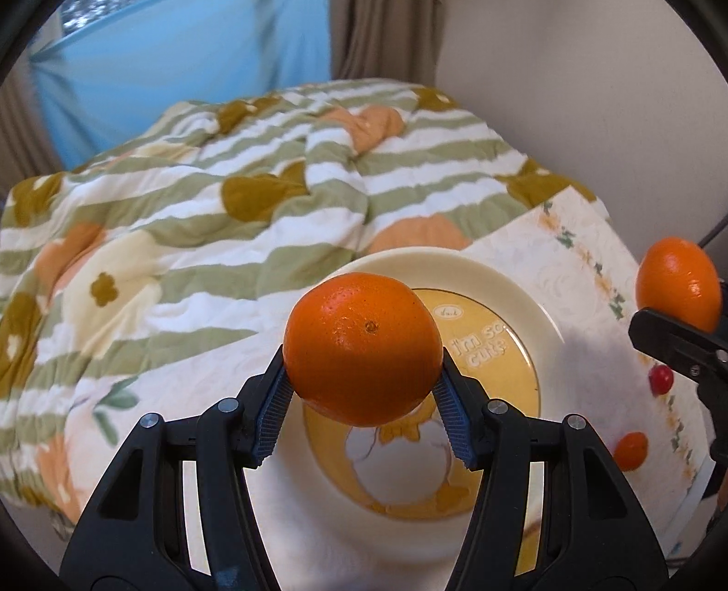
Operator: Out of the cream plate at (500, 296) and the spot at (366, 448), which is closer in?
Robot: the spot at (366, 448)
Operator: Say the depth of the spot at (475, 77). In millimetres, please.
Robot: 782 mm
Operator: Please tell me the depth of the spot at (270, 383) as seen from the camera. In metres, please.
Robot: 0.087 m
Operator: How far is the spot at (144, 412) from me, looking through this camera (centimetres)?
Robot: 15.5 cm
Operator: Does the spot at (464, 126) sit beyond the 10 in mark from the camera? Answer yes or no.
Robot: yes
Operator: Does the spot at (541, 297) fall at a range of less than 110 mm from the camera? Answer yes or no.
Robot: no
